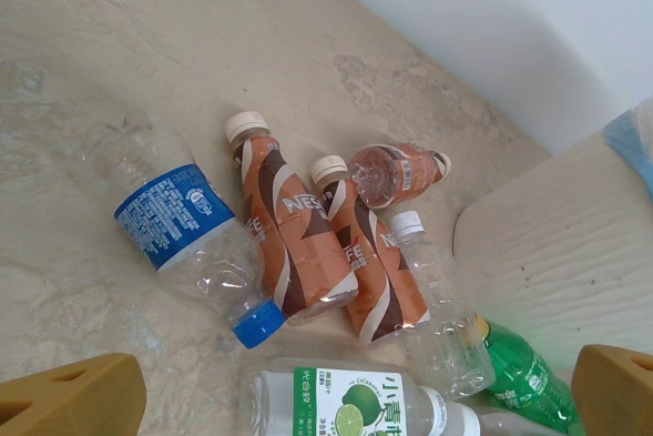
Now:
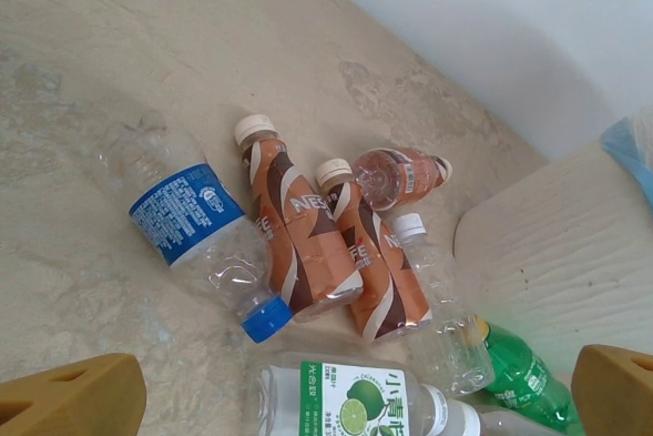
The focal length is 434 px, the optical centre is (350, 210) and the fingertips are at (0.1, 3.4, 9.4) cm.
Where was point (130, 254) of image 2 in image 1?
[116, 258]
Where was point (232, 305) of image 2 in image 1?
[222, 310]
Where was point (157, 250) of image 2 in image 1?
[144, 254]
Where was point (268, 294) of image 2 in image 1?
[260, 298]
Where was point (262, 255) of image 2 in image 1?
[252, 258]
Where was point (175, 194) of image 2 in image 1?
[161, 197]
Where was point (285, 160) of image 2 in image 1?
[277, 158]
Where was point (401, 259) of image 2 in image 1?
[398, 258]
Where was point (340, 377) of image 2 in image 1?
[335, 382]
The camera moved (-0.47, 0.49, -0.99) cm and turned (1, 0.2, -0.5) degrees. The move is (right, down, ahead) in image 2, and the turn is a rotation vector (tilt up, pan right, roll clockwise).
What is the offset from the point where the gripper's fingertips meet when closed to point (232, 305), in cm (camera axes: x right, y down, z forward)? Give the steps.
Same point in image 1: (222, 310)
Lens distortion: small
Corrected for the turn = (222, 310) rotated by (-1, -0.2, 0.5) degrees = (219, 317)
Shift in x = 219 - 232 = -13 px
Pixels from centre = 219 - 350 = -131 px
Depth = (focal length * move right - pixels from centre * move ahead) / shift = (434 * (-0.47) - (-131) * (-0.99)) / (-13) = (-203.98 - 129.69) / (-13) = -333.67 / (-13) = 25.7 cm
Right of the camera = (x - centre x) * depth / focal length = (232 - 350) * 25.7 / 434 = -7.0 cm
Down from the camera = (y - centre y) * depth / focal length = (305 - 210) * 25.7 / 434 = 5.6 cm
From the fingertips = (right, down, depth) - fingertips = (-7.0, 5.6, 25.7) - (0.1, 3.4, 9.4) = (-7.1, 2.2, 16.3) cm
Is that point where the fingertips would close? no
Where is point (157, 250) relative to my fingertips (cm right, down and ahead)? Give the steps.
Same point in image 1: (144, 254)
Lens distortion: small
Corrected for the turn = (144, 254) rotated by (-1, -0.2, 0.5) degrees = (141, 260)
Shift in x = 141 - 157 = -16 px
Pixels from centre = 141 - 350 = -209 px
Depth = (focal length * move right - pixels from centre * move ahead) / shift = (434 * (-0.47) - (-209) * (-0.99)) / (-16) = (-203.98 - 206.91) / (-16) = -410.89 / (-16) = 25.7 cm
Right of the camera = (x - centre x) * depth / focal length = (157 - 350) * 25.7 / 434 = -11.4 cm
Down from the camera = (y - centre y) * depth / focal length = (250 - 210) * 25.7 / 434 = 2.4 cm
From the fingertips = (right, down, depth) - fingertips = (-11.4, 2.4, 25.7) - (0.1, 3.4, 9.4) = (-11.5, -1.0, 16.3) cm
Is that point where the fingertips would close? no
